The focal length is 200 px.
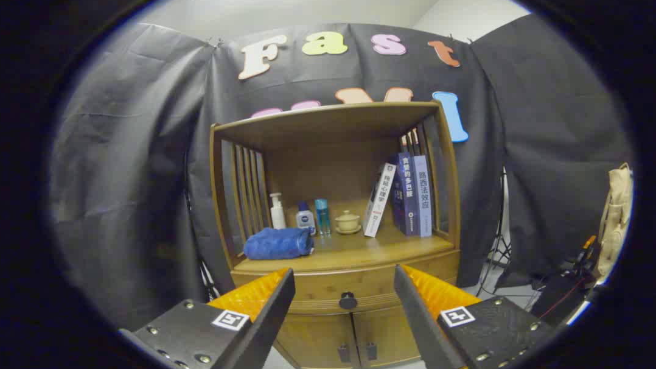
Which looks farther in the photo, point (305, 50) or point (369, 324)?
point (305, 50)

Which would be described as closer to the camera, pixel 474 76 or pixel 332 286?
pixel 332 286

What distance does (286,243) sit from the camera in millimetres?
461

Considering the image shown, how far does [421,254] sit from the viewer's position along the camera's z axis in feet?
1.239

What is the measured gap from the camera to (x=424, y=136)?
1.657 feet

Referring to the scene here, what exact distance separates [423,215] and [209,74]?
125.2cm

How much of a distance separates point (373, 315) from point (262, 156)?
2.302ft

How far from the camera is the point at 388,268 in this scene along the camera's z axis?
36.5 centimetres

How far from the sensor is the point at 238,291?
0.311ft

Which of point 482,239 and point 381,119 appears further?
point 482,239

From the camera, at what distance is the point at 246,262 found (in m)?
0.439

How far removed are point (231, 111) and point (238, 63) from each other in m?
0.372

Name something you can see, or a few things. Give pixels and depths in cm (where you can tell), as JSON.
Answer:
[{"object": "white pump bottle", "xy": [277, 211], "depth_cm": 67.1}, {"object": "small dark-capped bottle", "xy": [305, 217], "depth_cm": 67.7}, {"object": "pale lidded cup", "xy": [348, 221], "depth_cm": 63.0}, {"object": "drawer", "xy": [347, 283], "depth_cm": 36.8}, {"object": "rolled blue towel", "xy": [278, 243], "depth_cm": 46.0}, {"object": "beige bag", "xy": [616, 222]}]

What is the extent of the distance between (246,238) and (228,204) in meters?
0.304

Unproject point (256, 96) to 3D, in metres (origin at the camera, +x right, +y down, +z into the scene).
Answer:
(-0.342, -0.473, 0.809)

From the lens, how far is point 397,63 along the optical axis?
31.71 inches

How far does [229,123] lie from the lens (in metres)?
0.418

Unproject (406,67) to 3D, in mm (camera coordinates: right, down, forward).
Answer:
(384, -707, 803)
